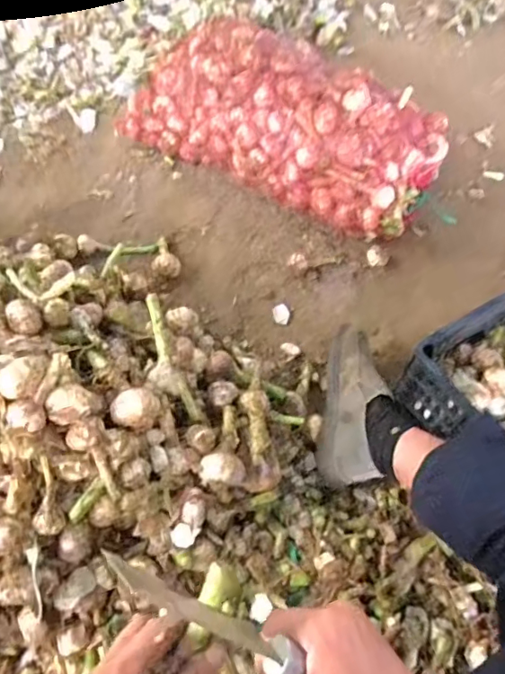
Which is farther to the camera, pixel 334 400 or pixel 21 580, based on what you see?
pixel 334 400

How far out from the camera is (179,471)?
0.69 metres

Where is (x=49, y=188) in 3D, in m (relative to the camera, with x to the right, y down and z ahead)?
(-0.472, -0.346, 1.184)

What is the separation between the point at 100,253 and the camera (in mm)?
1061

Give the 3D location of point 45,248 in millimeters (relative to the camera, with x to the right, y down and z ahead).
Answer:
(-400, -171, 982)

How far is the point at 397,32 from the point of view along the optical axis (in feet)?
5.43

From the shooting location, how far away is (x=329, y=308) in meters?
1.02

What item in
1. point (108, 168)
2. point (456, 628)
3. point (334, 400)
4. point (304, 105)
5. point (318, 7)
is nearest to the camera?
point (456, 628)

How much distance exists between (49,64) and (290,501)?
1340 mm

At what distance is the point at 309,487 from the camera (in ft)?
2.65

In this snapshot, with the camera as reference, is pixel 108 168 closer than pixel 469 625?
No

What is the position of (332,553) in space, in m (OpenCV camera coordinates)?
(0.111, 0.298, 0.702)

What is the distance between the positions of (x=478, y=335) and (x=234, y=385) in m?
0.39

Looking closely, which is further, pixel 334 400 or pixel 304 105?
pixel 304 105

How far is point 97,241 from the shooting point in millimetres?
1072

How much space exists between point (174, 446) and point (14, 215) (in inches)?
28.71

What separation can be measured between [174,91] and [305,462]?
860 mm

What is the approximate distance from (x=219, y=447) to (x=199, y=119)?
0.75m

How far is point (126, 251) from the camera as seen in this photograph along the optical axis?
3.457 feet

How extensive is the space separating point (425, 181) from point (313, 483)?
633 millimetres

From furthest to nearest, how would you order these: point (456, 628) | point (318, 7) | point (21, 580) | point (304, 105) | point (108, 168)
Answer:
point (318, 7)
point (108, 168)
point (304, 105)
point (456, 628)
point (21, 580)

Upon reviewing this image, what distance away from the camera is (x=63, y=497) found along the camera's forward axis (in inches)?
26.11

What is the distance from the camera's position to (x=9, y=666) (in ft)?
2.09
